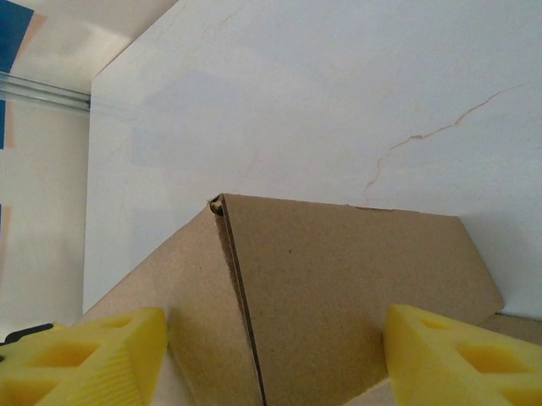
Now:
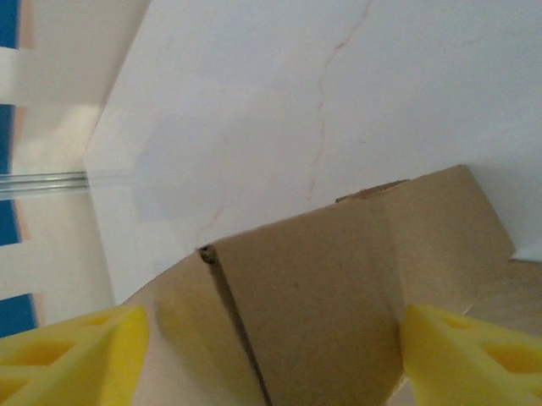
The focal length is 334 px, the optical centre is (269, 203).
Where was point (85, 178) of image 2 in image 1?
[87, 102]
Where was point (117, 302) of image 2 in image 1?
[86, 242]
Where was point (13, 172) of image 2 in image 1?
[14, 74]
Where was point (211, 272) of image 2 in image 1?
moved
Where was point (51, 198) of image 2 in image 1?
[46, 111]
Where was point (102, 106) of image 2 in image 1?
[131, 40]
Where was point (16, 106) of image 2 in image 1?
[38, 10]
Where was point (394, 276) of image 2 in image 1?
moved
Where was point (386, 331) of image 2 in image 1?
on the gripper
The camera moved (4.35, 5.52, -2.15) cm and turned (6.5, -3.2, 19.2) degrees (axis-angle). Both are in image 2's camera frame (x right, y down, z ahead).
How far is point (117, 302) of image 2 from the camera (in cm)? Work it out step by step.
In image 1: (86, 242)
Lens distortion: small
Corrected for the turn = (86, 242) rotated by (-6.5, 3.2, -19.2) degrees = (133, 334)
Parallax in y = 334 - 302 = 32 px
Pixels from centre = 334 - 203 = 131 px
Depth = (focal length · move down - pixels from centre · move ahead) / parallax = (334 · 5.52 - 131 · (-2.15)) / 32 = (1843.68 - (-281.65)) / 32 = 2125.33 / 32 = 66.4 cm
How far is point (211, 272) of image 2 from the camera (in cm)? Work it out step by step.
In image 1: it moved, so can't triangulate
Depth by eye ≈ 7.5 cm
